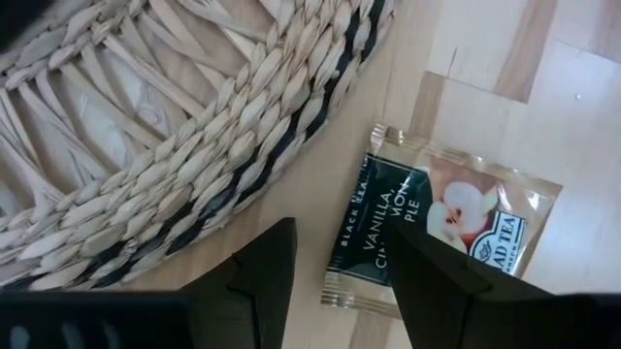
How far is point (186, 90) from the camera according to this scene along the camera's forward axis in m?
0.10

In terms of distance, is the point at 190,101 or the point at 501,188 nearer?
the point at 190,101

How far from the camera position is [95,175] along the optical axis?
3.71 inches

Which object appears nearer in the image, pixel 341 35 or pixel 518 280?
pixel 518 280

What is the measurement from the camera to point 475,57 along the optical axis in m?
0.12

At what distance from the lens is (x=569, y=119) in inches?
4.93

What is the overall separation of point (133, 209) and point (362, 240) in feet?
0.25

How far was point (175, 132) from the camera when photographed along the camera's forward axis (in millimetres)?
97

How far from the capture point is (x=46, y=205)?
9.3cm

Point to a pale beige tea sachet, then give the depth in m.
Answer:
(485, 218), 0.117 m

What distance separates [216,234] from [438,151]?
0.09 m

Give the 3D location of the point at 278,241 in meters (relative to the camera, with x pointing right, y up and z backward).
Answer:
(-0.009, -0.017, -0.085)

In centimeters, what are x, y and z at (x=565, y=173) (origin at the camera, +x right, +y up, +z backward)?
(10.3, 0.2, -12.7)

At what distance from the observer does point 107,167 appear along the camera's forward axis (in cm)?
9.5

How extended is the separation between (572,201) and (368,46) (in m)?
0.11

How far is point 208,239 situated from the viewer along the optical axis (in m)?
0.11

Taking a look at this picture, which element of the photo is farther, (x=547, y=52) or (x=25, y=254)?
(x=547, y=52)

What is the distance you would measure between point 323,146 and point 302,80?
0.02 metres
